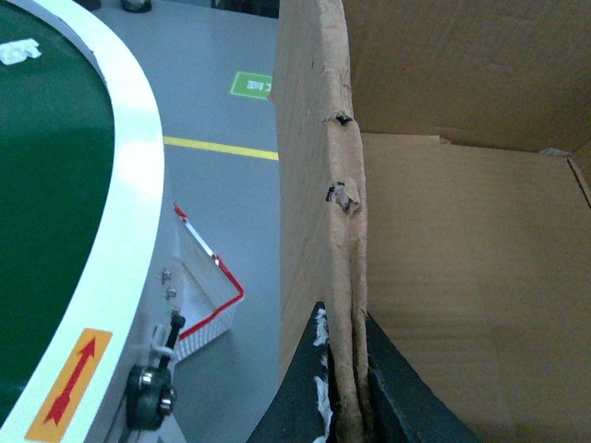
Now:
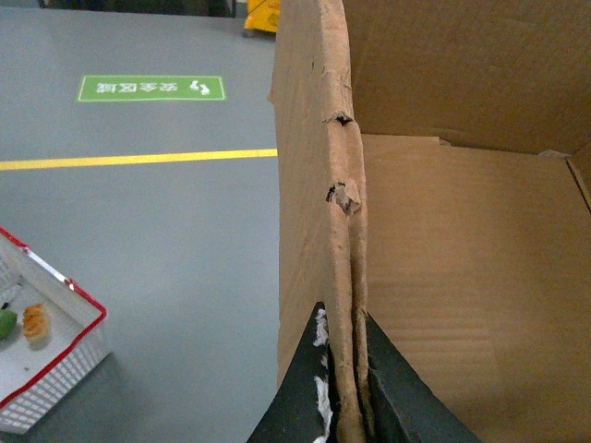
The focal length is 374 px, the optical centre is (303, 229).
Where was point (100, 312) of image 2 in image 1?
[238, 290]
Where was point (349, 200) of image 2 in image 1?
moved
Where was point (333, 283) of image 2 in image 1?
moved
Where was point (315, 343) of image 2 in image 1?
on the gripper
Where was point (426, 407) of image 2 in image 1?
on the gripper
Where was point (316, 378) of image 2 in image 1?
on the gripper
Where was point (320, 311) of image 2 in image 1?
on the gripper
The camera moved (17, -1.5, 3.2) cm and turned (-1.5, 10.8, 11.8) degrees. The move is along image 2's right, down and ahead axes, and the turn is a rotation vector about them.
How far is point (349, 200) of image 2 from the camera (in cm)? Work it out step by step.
In image 1: it moved, so can't triangulate
Depth ~ 8.3 cm
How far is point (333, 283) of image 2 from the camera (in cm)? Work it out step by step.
In image 1: it moved, so can't triangulate
Depth ~ 7.7 cm
